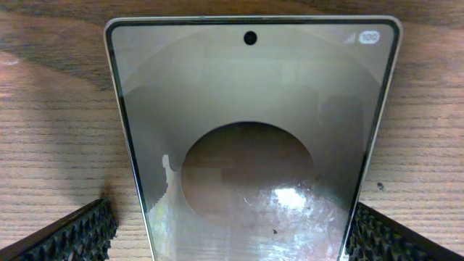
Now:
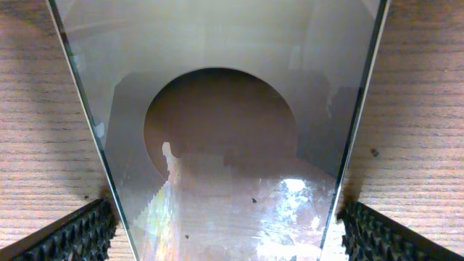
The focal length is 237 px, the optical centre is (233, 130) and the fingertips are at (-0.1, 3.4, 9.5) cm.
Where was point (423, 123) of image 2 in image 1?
[421, 161]
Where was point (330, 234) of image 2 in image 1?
[340, 259]
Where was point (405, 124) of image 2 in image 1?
[406, 162]
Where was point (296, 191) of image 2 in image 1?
[313, 223]
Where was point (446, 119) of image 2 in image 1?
[442, 158]
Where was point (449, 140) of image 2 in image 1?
[445, 175]
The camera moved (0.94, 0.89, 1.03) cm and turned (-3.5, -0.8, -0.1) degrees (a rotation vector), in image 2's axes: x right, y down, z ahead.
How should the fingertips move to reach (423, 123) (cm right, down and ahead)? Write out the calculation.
Match in image 1: (421, 161)
Lens distortion: small
Corrected for the turn = (421, 161) rotated by (3.5, 0.8, 0.1) degrees = (425, 147)
Disparity in y = 147 - 123 = 24 px
Pixels from centre = 147 - 130 = 17 px
Depth = (focal length * move down - pixels from centre * move ahead) / disparity = (237 * 0.89 - 17 * 1.03) / 24 = (210.93 - 17.51) / 24 = 193.42 / 24 = 8.1 cm
Right of the camera = (x - centre x) * depth / focal length = (423 - 233) * 8.1 / 237 = 6.5 cm
Down from the camera = (y - centre y) * depth / focal length = (123 - 130) * 8.1 / 237 = -0.2 cm
From the fingertips = (right, down, depth) - fingertips = (6.5, -0.2, 8.1) - (-0.1, 3.4, 9.5) = (6.6, -3.6, -1.4) cm
Would closing now pinch that exact spot? no
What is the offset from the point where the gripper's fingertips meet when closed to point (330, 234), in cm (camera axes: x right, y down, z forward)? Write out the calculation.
Match in image 1: (340, 259)
Lens distortion: small, but the parallax is too slight for a reliable depth
Depth ~ 10.1 cm
Right of the camera = (x - centre x) * depth / focal length = (330 - 233) * 10.1 / 237 = 4.1 cm
Down from the camera = (y - centre y) * depth / focal length = (234 - 130) * 10.1 / 237 = 4.4 cm
From the fingertips = (right, down, depth) - fingertips = (4.1, 4.4, 10.1) - (-0.1, 3.4, 9.5) = (4.2, 1.0, 0.6) cm
Would closing now pinch that exact spot? maybe
